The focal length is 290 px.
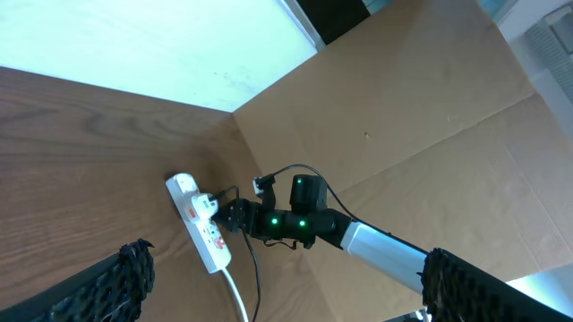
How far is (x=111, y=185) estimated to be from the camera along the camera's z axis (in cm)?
46.4

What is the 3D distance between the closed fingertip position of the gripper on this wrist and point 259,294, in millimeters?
617

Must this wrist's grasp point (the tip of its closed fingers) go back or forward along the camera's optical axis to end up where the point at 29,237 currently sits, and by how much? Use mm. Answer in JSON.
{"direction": "forward", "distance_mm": 243}

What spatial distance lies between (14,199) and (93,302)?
389 millimetres

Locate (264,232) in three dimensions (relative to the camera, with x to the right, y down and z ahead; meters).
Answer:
(-0.047, 0.140, 0.575)

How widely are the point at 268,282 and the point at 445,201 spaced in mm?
523

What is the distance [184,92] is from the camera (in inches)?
28.41

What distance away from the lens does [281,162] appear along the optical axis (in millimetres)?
947

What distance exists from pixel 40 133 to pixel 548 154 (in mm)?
1035

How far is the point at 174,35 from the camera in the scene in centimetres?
52.5

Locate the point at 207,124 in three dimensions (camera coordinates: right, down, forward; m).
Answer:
(-0.228, -0.103, 0.816)

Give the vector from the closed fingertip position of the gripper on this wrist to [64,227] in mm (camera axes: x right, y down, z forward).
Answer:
(-291, 53, 280)

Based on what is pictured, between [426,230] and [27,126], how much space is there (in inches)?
35.15

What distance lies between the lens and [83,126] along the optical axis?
1.542ft

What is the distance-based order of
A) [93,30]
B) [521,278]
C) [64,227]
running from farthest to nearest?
[521,278], [93,30], [64,227]

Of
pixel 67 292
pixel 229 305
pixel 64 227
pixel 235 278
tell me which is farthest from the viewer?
pixel 235 278

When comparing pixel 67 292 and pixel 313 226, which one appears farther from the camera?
pixel 313 226

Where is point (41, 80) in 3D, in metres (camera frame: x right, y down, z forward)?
(-0.382, -0.125, 0.445)

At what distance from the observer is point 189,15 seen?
0.500 metres

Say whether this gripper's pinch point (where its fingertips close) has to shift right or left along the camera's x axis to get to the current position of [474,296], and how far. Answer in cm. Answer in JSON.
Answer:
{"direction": "right", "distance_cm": 4.9}

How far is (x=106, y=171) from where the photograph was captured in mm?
468

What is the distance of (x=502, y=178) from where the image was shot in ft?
2.448

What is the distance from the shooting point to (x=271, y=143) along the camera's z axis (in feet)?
3.128

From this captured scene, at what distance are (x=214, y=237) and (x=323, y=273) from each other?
1.572ft

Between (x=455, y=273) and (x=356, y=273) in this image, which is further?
(x=356, y=273)

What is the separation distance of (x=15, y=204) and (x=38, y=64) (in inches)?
8.94

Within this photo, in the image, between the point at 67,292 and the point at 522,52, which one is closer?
the point at 67,292
